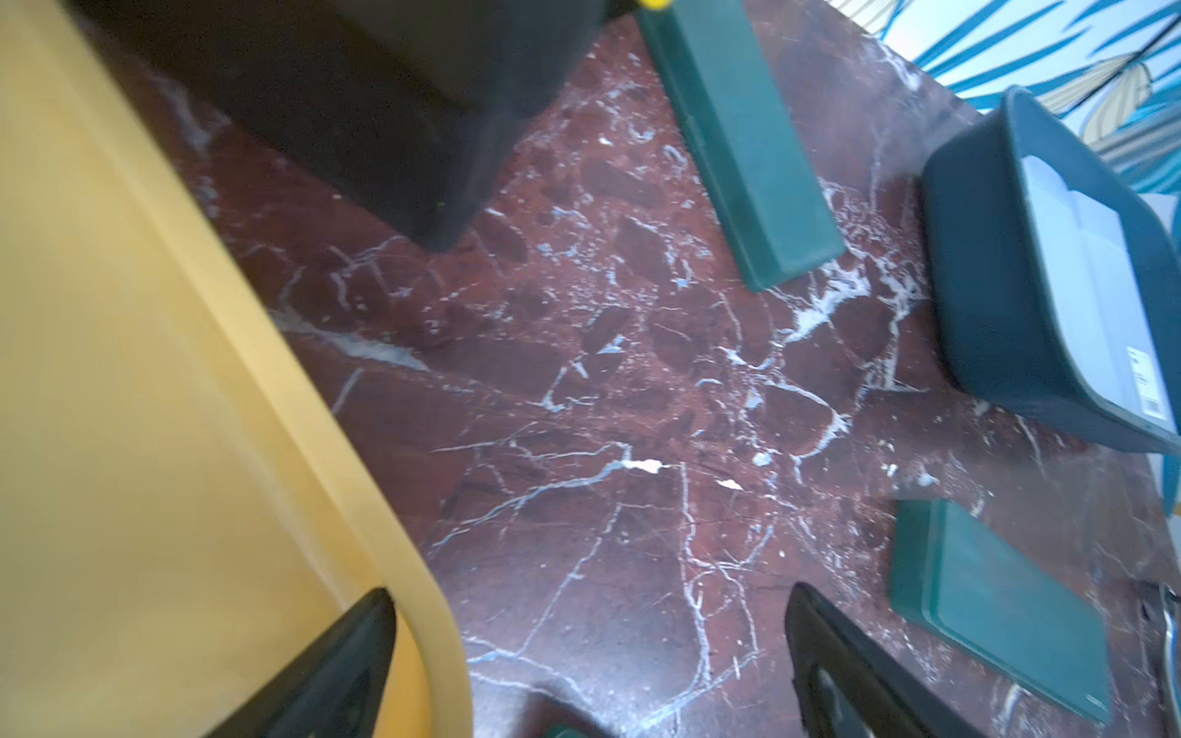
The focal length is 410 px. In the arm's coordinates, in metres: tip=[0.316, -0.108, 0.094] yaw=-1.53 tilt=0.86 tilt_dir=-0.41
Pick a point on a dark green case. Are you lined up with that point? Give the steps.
Dark green case: at (781, 229)
Going straight down, the gripper lands at: (498, 555)
Offset right in the image ≈ 0.149 m
Offset up in the image ≈ 0.160 m
Image right, in the arm's axes = (cos(yaw), sin(yaw)) = (cos(-1.53), sin(-1.53)) = (0.041, -0.999)
Image up, in the arm's axes = (-sin(yaw), cos(yaw)) = (0.999, 0.041)
Move = offset right × image right + offset up × image up = 0.149 × (0.041, -0.999) + 0.160 × (0.999, 0.041) = (0.166, -0.142) m
Target = tip + move = (0.316, -0.108) + (0.166, -0.142) = (0.482, -0.250) m
Length of the move = √(0.166² + (-0.142)²) = 0.218 m
Lined up (within 0.02 m)? 0.218 ≥ 0.02, so no
